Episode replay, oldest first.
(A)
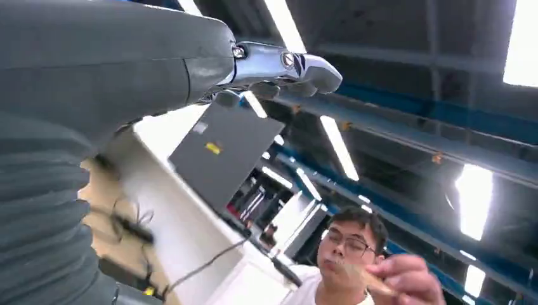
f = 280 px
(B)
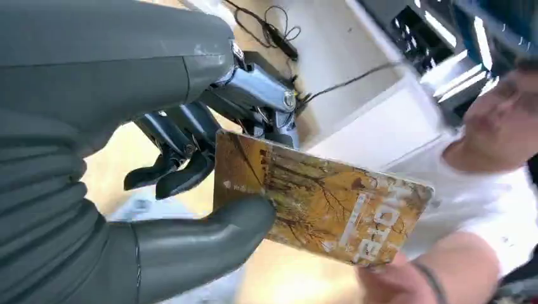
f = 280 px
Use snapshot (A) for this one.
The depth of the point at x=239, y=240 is 0.586 m.
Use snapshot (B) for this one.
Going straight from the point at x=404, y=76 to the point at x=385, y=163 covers 0.217 m.
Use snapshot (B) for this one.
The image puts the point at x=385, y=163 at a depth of 0.593 m.
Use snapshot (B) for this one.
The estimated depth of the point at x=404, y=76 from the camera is 0.434 m.
